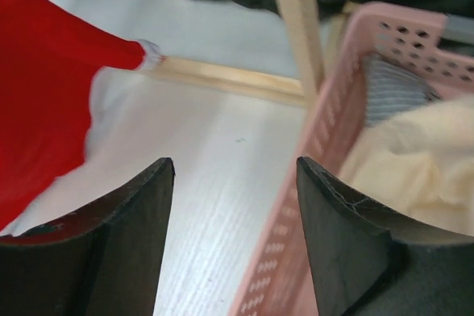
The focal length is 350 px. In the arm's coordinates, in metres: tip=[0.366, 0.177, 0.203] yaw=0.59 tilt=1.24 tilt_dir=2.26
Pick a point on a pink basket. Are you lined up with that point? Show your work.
Pink basket: at (391, 30)
Going straight down, the gripper lands at: (275, 197)
Offset right in the picture ≈ 0.097 m
Offset up in the picture ≈ 0.130 m
Picture right, in the arm's axes = (cos(yaw), sin(yaw)) = (cos(0.59), sin(0.59)) = (0.831, 0.556)
Picture up, in the arm's axes = (-sin(yaw), cos(yaw)) = (-0.556, 0.831)
Move = offset right × picture right + offset up × picture up = 0.097 × (0.831, 0.556) + 0.130 × (-0.556, 0.831) = (0.008, 0.162) m
Target = tip + move = (0.366, 0.177) + (0.008, 0.162) = (0.374, 0.339) m
Length of the move = √(0.008² + 0.162²) = 0.162 m
Lined up (within 0.02 m)? 0.162 ≥ 0.02, so no
